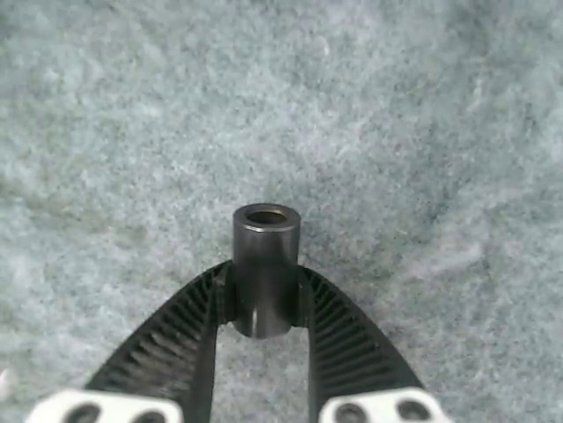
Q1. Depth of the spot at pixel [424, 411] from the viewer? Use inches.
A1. Estimated at 2.9 inches.

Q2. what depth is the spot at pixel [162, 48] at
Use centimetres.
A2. Estimated at 11.9 centimetres.

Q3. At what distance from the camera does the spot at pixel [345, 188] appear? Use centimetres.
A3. I'd estimate 12.9 centimetres.

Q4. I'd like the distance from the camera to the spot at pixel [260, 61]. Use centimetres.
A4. I'd say 12.2 centimetres.

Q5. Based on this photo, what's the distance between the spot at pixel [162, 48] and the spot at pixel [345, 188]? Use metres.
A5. Around 0.070 metres, point to point.

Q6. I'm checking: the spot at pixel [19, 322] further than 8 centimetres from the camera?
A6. Yep

